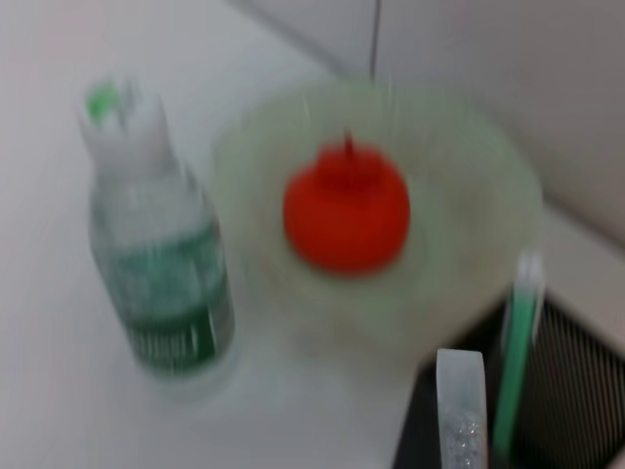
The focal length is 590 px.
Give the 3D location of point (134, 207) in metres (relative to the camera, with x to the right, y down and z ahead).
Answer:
(-0.078, -0.012, 0.249)

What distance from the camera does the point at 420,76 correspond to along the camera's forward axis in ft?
1.603

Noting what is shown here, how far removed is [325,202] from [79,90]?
0.292 metres

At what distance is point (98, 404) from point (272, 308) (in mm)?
118

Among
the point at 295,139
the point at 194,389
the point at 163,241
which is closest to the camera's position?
the point at 163,241

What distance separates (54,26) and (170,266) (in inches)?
17.71

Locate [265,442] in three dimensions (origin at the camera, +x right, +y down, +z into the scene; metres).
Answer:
(-0.030, 0.115, 0.331)

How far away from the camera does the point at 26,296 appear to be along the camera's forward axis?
1.292ft

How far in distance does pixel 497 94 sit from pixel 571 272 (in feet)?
0.460

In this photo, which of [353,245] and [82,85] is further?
[82,85]

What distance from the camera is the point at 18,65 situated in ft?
1.832

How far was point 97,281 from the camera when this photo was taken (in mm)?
402

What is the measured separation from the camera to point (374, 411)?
0.343m

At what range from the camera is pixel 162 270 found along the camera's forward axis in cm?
26.6

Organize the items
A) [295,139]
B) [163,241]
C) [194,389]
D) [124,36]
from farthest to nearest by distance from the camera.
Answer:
[124,36] > [295,139] > [194,389] > [163,241]

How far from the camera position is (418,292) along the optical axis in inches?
15.54

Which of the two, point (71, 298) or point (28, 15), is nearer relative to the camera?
point (71, 298)

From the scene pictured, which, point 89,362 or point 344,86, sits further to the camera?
point 344,86

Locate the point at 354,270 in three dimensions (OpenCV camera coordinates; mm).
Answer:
(23, 23, 388)

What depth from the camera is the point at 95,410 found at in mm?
342

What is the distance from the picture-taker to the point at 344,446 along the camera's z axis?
1.083 ft

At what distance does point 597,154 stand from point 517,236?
0.310ft

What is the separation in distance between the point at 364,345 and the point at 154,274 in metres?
0.157
